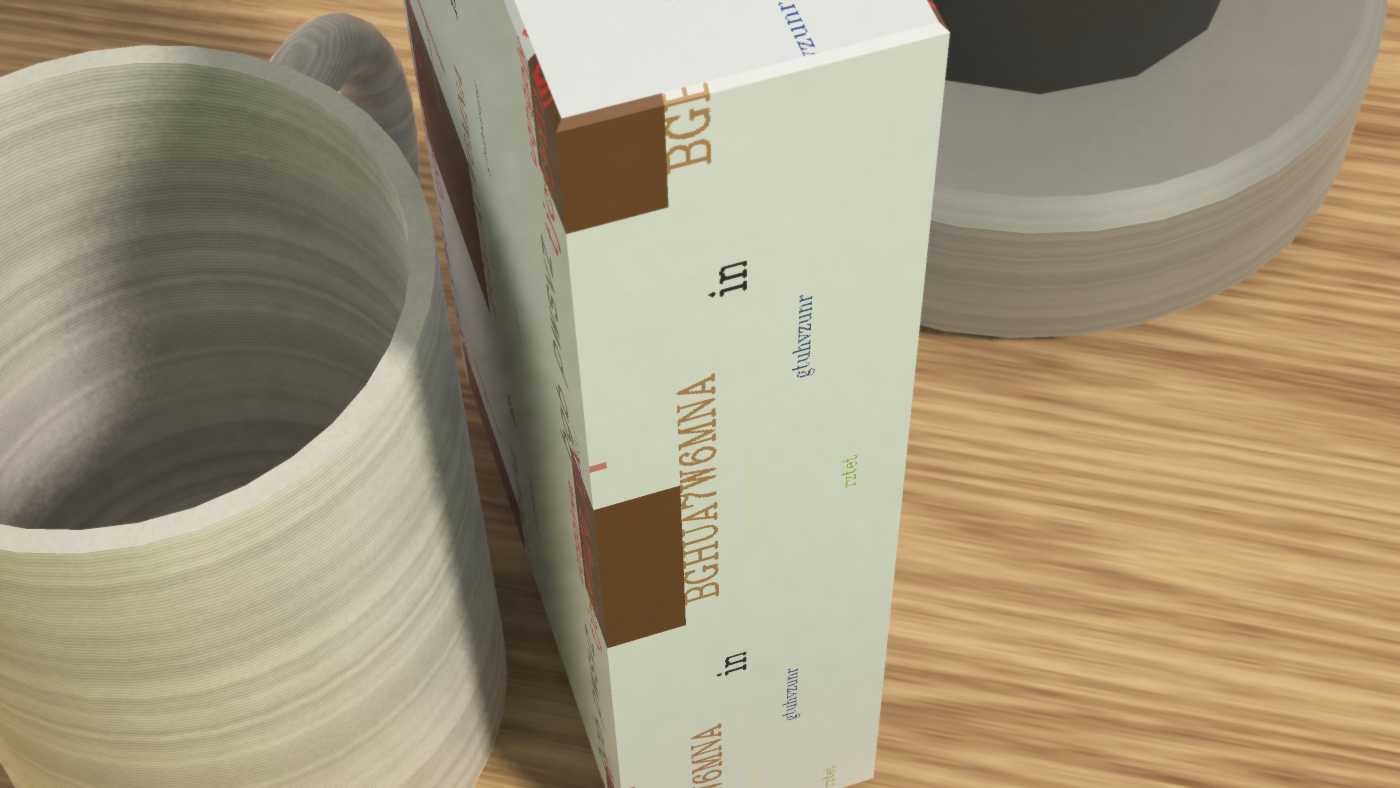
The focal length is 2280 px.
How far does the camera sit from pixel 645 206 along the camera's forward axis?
0.216 meters

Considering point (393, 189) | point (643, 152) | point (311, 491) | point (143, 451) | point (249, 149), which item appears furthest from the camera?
point (143, 451)

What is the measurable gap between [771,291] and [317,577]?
0.224 ft

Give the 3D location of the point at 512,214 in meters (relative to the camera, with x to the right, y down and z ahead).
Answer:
(-0.021, -0.020, 0.253)

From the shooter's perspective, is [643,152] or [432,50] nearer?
[643,152]

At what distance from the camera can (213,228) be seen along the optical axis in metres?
0.312

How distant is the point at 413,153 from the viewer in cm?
34.4

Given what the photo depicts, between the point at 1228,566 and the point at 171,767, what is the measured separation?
0.166 meters

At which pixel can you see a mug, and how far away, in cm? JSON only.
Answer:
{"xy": [200, 373], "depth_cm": 33.9}

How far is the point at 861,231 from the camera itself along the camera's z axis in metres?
0.230

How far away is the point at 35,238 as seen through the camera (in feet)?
0.997

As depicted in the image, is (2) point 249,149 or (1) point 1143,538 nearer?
(2) point 249,149

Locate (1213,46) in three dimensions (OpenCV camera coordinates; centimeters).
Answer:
(8.4, -5.7, 37.3)

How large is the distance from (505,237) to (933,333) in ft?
0.436

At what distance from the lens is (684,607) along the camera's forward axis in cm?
27.8

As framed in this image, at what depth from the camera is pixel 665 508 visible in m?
0.259

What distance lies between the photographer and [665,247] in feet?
0.727

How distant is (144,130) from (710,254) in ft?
0.341
